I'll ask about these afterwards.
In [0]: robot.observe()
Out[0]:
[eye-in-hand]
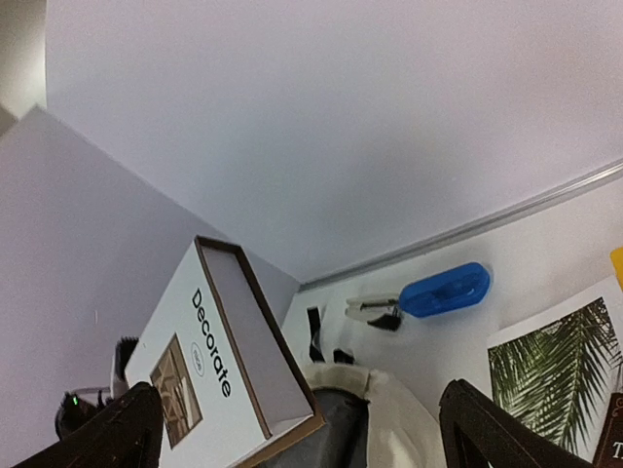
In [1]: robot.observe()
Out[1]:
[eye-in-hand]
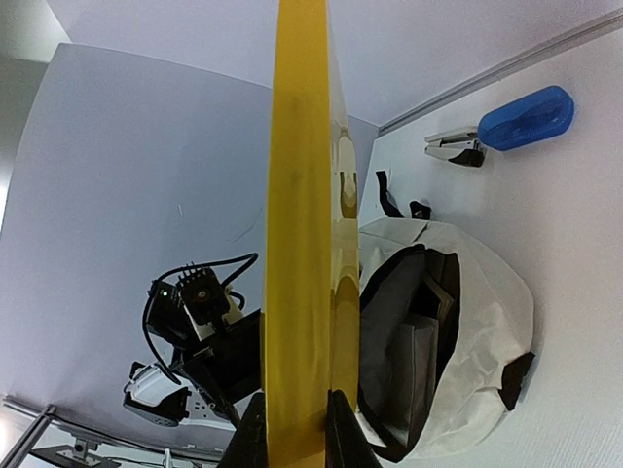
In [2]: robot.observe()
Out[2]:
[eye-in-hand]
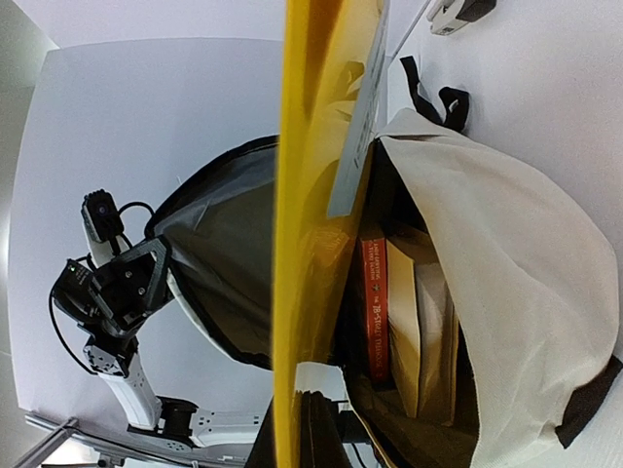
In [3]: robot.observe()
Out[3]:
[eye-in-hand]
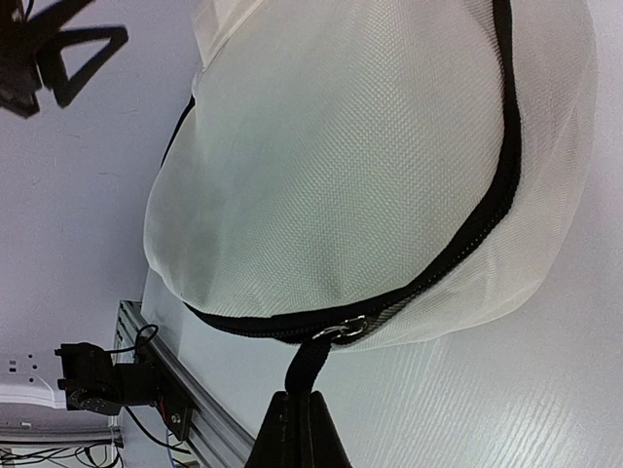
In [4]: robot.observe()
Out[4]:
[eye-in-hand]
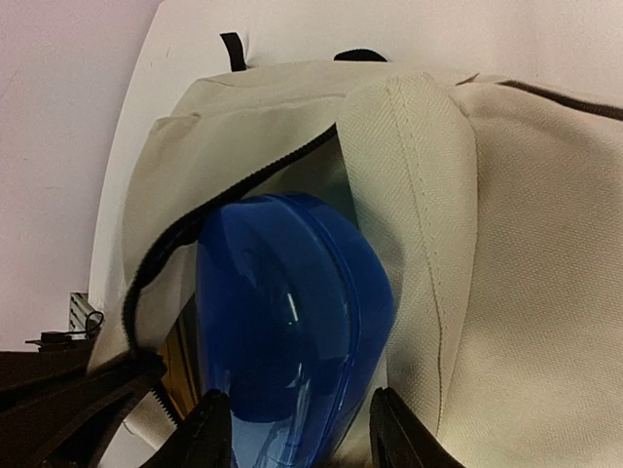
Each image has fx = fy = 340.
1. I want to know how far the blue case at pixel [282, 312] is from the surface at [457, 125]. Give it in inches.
About 3.0 inches
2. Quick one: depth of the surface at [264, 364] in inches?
About 3.4 inches
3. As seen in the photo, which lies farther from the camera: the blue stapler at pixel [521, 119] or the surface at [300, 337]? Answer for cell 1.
The blue stapler at pixel [521, 119]
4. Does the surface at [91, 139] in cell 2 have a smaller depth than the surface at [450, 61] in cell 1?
No
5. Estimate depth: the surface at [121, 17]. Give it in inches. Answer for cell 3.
About 17.3 inches
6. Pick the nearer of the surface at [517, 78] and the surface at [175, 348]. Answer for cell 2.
The surface at [517, 78]
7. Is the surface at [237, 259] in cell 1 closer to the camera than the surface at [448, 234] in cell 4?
No
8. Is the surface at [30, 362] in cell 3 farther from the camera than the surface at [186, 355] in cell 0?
Yes
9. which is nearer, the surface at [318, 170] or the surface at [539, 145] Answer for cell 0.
The surface at [539, 145]
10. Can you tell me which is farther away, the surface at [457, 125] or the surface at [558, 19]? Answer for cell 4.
The surface at [558, 19]
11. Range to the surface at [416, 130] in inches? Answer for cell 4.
About 3.7 inches
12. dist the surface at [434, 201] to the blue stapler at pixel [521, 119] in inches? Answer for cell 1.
About 9.5 inches
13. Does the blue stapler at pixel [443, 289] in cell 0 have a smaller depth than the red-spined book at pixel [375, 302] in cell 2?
No
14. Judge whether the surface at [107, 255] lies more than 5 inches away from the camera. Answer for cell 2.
Yes
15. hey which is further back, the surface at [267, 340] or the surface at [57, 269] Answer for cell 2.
The surface at [57, 269]
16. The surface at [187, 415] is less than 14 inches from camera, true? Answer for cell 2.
No
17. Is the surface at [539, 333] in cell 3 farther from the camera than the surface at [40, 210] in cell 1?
No
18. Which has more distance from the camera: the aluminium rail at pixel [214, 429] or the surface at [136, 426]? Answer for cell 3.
The surface at [136, 426]
